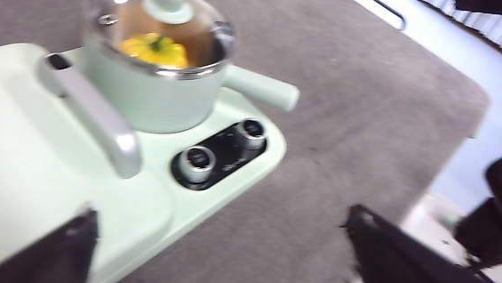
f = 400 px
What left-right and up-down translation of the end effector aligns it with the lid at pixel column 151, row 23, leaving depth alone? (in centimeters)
Left: 7.9 centimeters; up: 1.9 centimeters
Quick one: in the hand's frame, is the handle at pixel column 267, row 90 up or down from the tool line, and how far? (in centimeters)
Down: 5.3 centimeters
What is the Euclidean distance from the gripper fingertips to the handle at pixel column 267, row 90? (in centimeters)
33.5 centimeters
